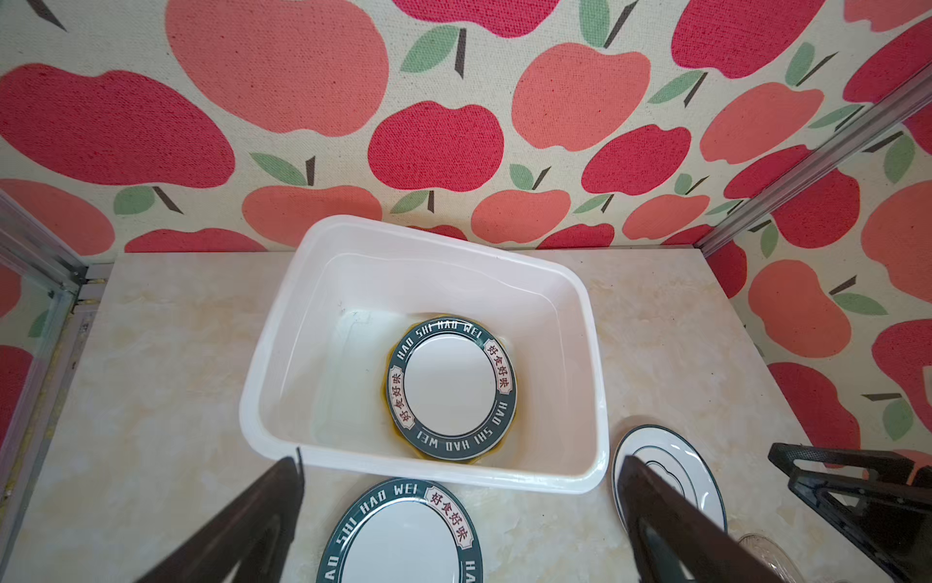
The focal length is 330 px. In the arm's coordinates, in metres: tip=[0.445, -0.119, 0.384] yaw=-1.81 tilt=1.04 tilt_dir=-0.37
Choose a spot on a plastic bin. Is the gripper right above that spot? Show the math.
Plastic bin: at (374, 276)
Spot straight below the gripper: (393, 497)
Offset right in the picture ≈ -0.052 m
Offset up in the picture ≈ 0.232 m
Picture right, in the arm's axes = (cos(yaw), sin(yaw)) = (cos(-1.81), sin(-1.81)) = (-0.237, -0.972)
Picture up, in the arm's axes = (-sin(yaw), cos(yaw)) = (0.972, -0.237)
Move = offset right × picture right + offset up × picture up = -0.052 × (-0.237, -0.972) + 0.232 × (0.972, -0.237) = (0.238, -0.004) m
New position = tip + move = (0.445, -0.119) + (0.238, -0.004) = (0.683, -0.123) m
Distance to move = √(0.238² + (-0.004)²) = 0.238 m
Lined up (within 0.02 m)? 0.238 ≥ 0.02, so no
